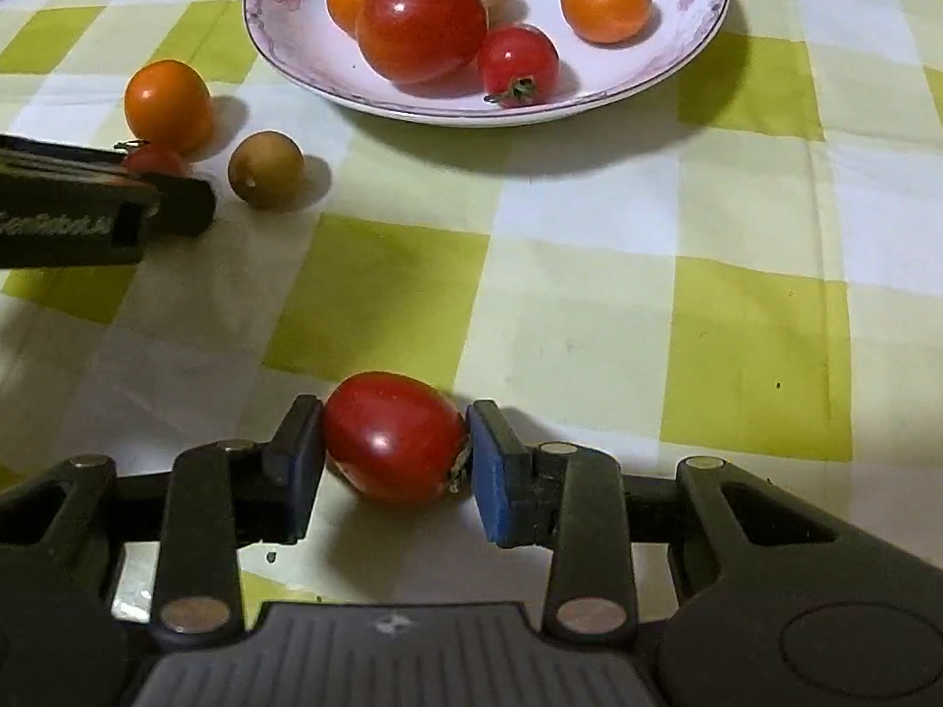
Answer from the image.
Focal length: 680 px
Of the tomato @ x=393, y=432 and the yellow-green checked cloth, the more distant from the viewpoint is the yellow-green checked cloth.
The physical width of the tomato @ x=393, y=432 comes out to 2.9 cm.
